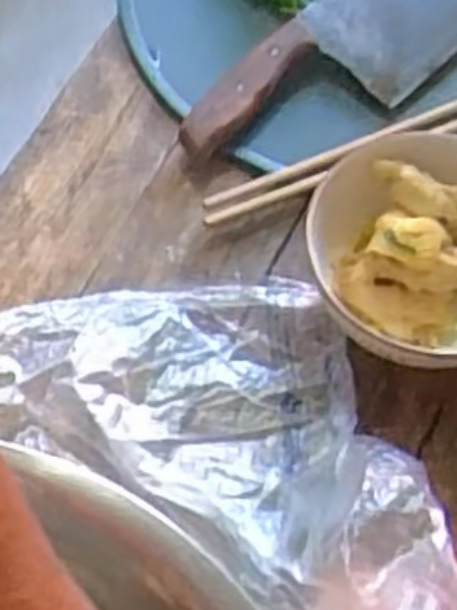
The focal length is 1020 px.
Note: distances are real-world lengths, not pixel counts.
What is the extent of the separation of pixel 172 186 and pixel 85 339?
127mm

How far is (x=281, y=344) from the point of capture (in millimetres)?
609

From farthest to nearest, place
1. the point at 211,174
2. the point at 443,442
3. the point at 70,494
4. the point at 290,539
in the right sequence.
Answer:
the point at 211,174, the point at 443,442, the point at 290,539, the point at 70,494

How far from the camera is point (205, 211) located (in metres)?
0.64

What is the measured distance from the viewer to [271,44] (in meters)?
0.67

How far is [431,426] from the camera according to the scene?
60.4cm

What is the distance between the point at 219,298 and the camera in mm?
614

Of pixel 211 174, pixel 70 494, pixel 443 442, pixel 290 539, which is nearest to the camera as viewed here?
pixel 70 494

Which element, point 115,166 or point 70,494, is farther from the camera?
point 115,166

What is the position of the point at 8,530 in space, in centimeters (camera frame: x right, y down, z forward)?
(-7.3, 7.5, 33.7)

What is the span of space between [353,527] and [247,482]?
86 millimetres

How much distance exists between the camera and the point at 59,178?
65.7 cm

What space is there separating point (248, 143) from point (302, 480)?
22.8cm

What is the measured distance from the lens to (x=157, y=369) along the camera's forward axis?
0.59m

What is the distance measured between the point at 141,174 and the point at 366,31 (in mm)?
179

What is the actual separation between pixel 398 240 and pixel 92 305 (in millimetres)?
182

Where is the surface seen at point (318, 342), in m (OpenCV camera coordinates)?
(0.052, 0.022, 0.609)

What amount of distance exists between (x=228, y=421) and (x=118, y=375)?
68 millimetres

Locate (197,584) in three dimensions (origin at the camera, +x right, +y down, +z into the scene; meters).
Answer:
(-0.013, 0.114, 0.423)

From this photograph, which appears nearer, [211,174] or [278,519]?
[278,519]

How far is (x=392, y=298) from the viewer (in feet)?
1.90

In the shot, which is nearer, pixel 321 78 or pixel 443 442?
pixel 443 442

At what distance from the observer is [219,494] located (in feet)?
1.81
